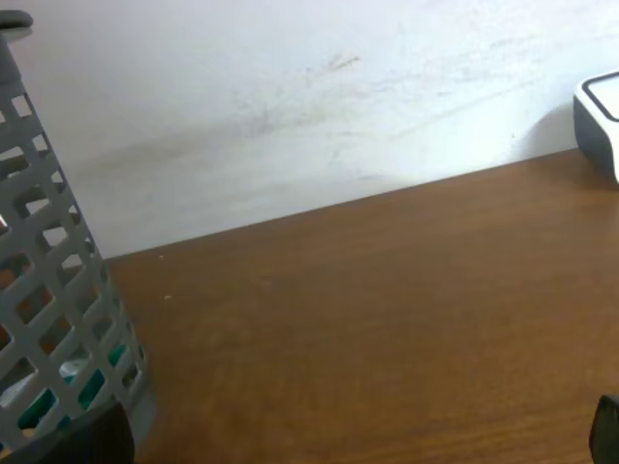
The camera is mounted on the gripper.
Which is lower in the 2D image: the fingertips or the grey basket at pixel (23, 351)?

The fingertips.

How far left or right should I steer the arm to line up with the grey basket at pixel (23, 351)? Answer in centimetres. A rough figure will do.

left by 18

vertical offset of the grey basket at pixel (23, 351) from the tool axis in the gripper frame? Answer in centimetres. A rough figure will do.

down by 8

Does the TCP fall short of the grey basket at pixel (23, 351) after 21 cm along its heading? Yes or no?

No.

